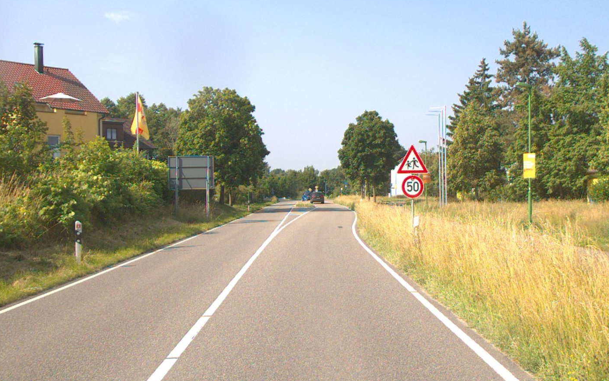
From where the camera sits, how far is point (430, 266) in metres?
11.8

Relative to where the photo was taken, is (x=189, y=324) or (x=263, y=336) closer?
(x=263, y=336)

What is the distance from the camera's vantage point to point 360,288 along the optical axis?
1155 centimetres

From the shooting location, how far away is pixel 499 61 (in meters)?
66.5

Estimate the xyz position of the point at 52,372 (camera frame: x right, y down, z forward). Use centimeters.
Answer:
(-222, 152, 623)

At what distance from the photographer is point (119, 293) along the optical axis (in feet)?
37.0

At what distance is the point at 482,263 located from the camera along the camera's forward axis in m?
9.78

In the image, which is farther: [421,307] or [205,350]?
[421,307]

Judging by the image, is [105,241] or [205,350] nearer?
[205,350]

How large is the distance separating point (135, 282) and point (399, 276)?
16.0 ft

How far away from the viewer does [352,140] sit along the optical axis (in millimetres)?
77503

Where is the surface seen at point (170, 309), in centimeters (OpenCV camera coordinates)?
(-183, 154, 959)

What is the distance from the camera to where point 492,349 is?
6.98m

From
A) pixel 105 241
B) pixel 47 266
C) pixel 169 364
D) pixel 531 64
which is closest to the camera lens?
pixel 169 364

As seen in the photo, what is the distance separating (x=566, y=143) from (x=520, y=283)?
46762mm

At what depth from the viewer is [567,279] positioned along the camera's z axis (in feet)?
24.2

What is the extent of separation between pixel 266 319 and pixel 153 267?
7219 mm

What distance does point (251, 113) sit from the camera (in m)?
64.7

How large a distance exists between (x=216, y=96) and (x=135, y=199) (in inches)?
1325

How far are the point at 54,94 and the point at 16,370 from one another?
5227 cm

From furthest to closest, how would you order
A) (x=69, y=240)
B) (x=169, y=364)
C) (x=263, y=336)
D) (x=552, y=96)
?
(x=552, y=96) > (x=69, y=240) > (x=263, y=336) > (x=169, y=364)

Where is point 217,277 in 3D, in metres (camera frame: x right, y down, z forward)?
(-1.61, 1.52, 12.93)

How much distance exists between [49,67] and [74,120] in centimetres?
1393
